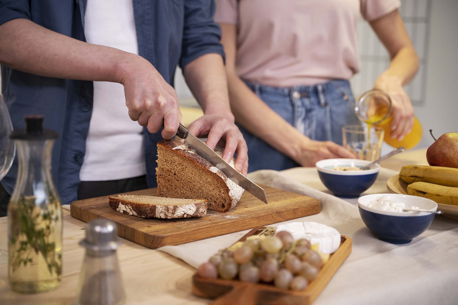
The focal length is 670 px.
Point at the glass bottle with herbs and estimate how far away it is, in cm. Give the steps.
Location: (34, 214)
Edges: (34, 115), (35, 292)
Apparent span = sqrt((35 - 34)**2 + (292 - 115)**2) = 177 px
True span ~ 22.4 cm
Depth = focal length * true span / apparent span = 670 * 22.4 / 177 = 84.8 cm
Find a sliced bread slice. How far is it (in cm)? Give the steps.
Location: (158, 206)
Edges: (109, 202), (206, 209)
Apparent span = sqrt((206 - 109)**2 + (209 - 202)**2) = 97 px
True span ~ 16.6 cm
Depth = focal length * true span / apparent span = 670 * 16.6 / 97 = 114.7 cm
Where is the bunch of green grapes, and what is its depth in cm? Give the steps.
Location: (267, 262)
Edges: (199, 266), (322, 260)
Apparent span = sqrt((322 - 199)**2 + (266 - 260)**2) = 123 px
True span ~ 15.9 cm
Depth = focal length * true span / apparent span = 670 * 15.9 / 123 = 86.6 cm
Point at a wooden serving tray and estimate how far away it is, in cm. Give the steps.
Location: (204, 224)
Edges: (74, 216), (319, 209)
Apparent span = sqrt((319 - 74)**2 + (216 - 209)**2) = 245 px
True span ~ 42.1 cm
Depth = focal length * true span / apparent span = 670 * 42.1 / 245 = 115.1 cm
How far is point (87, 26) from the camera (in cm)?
133.0
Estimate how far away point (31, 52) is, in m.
1.18
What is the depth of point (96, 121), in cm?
137.4
